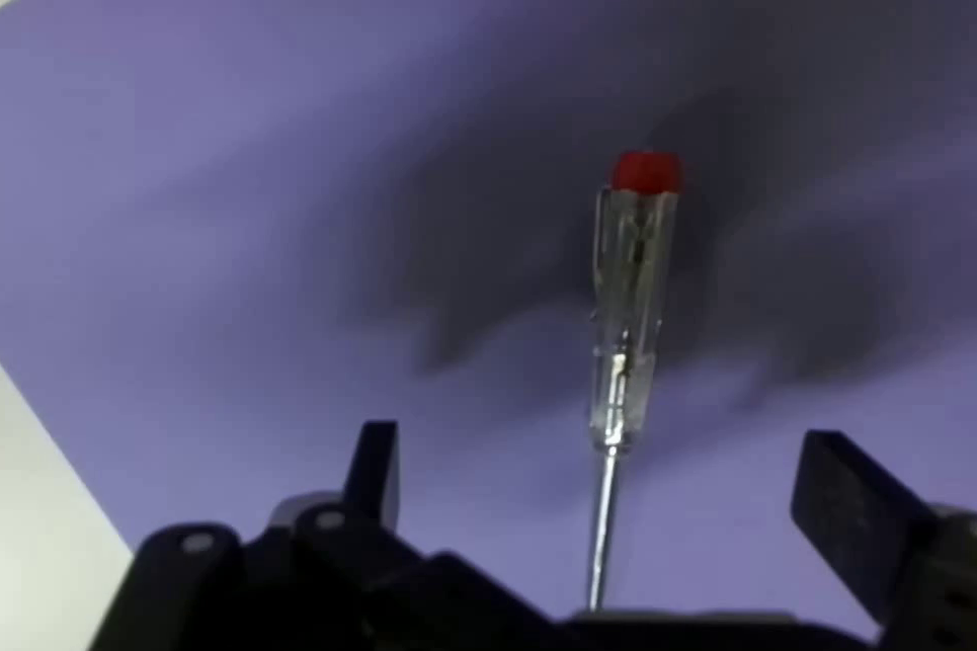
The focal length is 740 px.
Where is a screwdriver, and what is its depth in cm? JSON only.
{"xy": [629, 283], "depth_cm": 18.1}
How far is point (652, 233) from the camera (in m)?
0.175
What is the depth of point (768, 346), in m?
0.193
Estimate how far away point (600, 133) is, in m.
0.180
